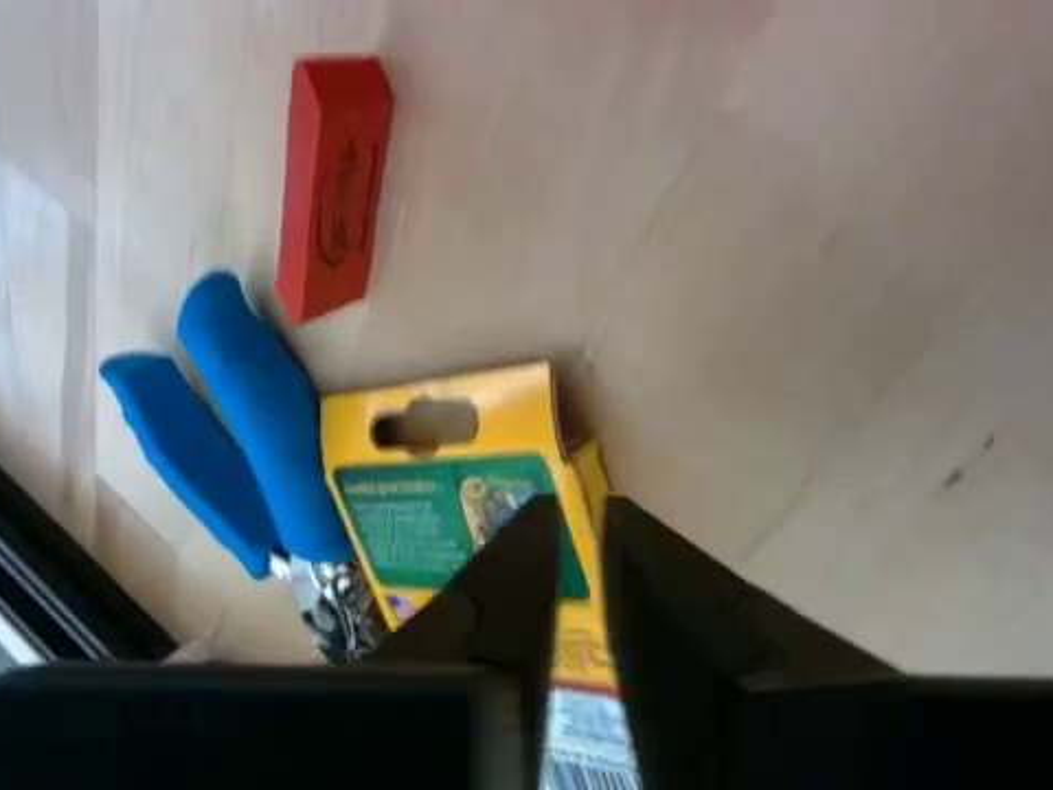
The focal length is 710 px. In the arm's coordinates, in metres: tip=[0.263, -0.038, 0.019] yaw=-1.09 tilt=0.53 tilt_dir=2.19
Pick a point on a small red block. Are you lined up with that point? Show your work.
Small red block: pixel (338, 187)
Going straight down, the gripper lands at: (645, 446)
Gap right in the picture ~ -0.057 m
Gap up in the picture ~ 0.046 m
Picture right, in the arm's axes = (cos(yaw), sin(yaw)) = (cos(-1.09), sin(-1.09)) = (0.462, -0.887)
Picture up, in the arm's axes = (-sin(yaw), cos(yaw)) = (0.887, 0.462)
Move = gap right * picture right + gap up * picture up = -0.057 * (0.462, -0.887) + 0.046 * (0.887, 0.462) = (0.014, 0.072) m
Target = tip + move = (0.263, -0.038) + (0.014, 0.072) = (0.277, 0.034) m
Distance to move = sqrt(0.014**2 + 0.072**2) = 0.073 m
Lined up (within 0.02 m)? 0.073 >= 0.02, so no
